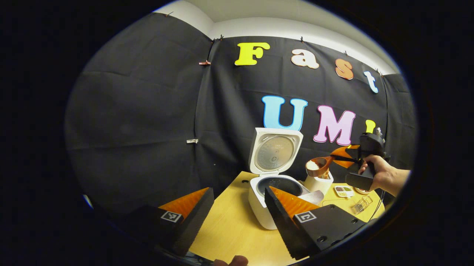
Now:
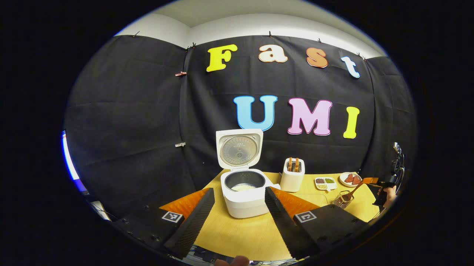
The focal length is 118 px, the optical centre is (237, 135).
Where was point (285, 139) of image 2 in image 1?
[309, 146]
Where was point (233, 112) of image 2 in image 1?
[259, 112]
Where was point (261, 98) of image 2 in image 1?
[292, 101]
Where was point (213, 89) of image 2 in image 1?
[239, 84]
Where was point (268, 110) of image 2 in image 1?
[297, 114]
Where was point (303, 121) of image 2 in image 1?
[328, 129]
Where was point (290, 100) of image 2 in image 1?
[319, 107]
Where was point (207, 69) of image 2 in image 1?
[235, 63]
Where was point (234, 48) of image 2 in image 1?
[267, 46]
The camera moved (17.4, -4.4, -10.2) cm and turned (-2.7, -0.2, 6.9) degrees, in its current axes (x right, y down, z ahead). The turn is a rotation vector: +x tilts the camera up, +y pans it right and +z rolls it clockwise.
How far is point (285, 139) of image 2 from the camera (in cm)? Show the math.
In image 1: (309, 146)
Lens distortion: too large to triangulate
Depth ≈ 85.3 cm
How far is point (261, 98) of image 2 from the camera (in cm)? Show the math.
In image 1: (292, 101)
Lens distortion: too large to triangulate
Depth ≈ 84.2 cm
